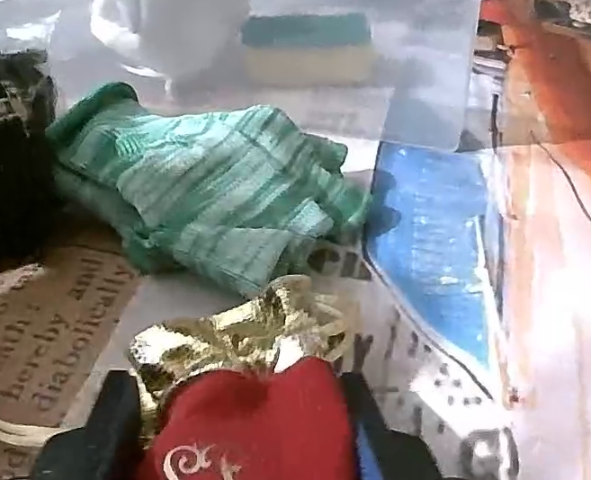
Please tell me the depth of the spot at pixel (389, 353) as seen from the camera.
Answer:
Roughly 14.0 centimeters
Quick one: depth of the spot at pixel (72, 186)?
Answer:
Roughly 17.1 centimeters
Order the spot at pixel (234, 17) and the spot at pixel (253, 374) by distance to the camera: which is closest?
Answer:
The spot at pixel (253, 374)
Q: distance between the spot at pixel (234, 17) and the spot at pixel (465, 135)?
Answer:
Roughly 10.8 centimeters
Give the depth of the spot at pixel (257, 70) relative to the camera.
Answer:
Roughly 22.2 centimeters
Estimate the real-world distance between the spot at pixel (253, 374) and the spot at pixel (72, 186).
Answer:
Roughly 10.1 centimeters
